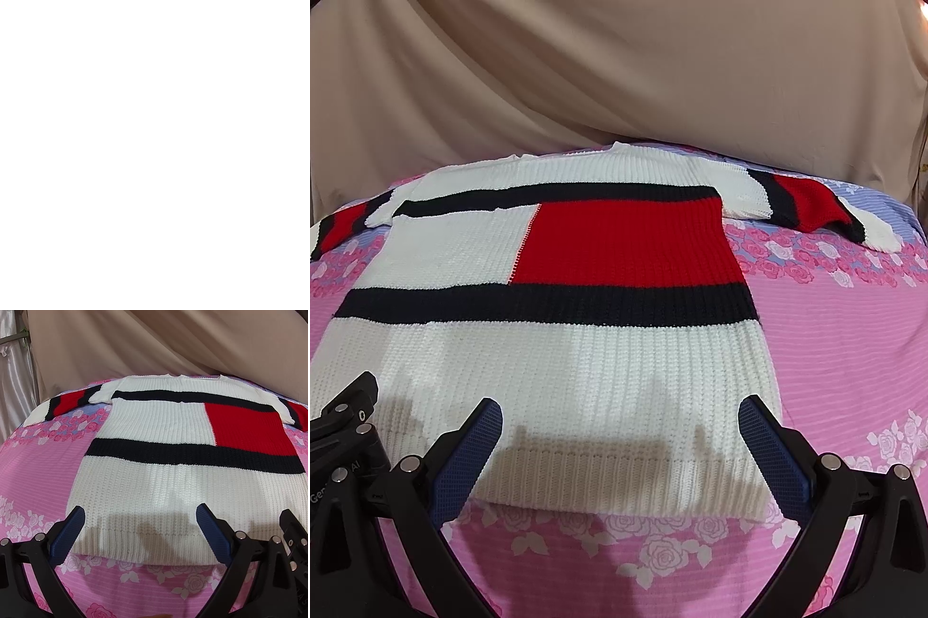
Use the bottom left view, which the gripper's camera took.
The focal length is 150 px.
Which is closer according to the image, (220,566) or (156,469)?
(220,566)

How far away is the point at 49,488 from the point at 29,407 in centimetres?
54.4

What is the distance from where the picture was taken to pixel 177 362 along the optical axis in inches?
17.65

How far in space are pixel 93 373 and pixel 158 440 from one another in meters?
0.48

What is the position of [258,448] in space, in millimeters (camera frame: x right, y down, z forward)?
(207, -31, 233)

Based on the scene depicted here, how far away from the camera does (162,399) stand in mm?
349

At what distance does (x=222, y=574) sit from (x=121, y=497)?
16.9 centimetres

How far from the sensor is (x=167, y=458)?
23.0 cm

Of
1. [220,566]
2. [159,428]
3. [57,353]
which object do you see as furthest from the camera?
[57,353]

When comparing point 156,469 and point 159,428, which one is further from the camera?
point 159,428

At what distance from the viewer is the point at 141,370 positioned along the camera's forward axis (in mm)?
495

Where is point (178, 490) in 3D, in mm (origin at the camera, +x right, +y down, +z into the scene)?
(33, 35, 193)

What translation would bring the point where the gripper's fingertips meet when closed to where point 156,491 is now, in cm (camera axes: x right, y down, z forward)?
(1.8, 0.0, 6.4)

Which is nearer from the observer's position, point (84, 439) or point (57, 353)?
point (84, 439)

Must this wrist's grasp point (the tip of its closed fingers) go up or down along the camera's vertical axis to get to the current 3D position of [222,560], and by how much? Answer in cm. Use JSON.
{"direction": "down", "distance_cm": 1.9}

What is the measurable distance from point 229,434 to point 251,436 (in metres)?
0.06

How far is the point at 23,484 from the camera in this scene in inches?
8.97

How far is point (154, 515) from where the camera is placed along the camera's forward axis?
172 mm

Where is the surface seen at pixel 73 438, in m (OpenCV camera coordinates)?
(-0.187, -0.061, 0.302)

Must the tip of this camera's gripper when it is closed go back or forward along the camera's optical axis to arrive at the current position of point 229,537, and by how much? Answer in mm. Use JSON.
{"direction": "back", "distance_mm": 61}

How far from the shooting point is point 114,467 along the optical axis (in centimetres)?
22.2

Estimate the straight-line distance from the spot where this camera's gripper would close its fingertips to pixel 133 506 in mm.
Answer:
56

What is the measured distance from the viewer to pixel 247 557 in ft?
0.17

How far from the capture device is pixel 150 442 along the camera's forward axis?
0.26 metres

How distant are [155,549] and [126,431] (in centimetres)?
21.7

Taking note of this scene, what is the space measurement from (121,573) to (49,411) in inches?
20.41

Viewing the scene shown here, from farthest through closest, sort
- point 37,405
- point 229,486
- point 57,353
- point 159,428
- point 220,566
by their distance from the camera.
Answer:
1. point 37,405
2. point 57,353
3. point 159,428
4. point 229,486
5. point 220,566
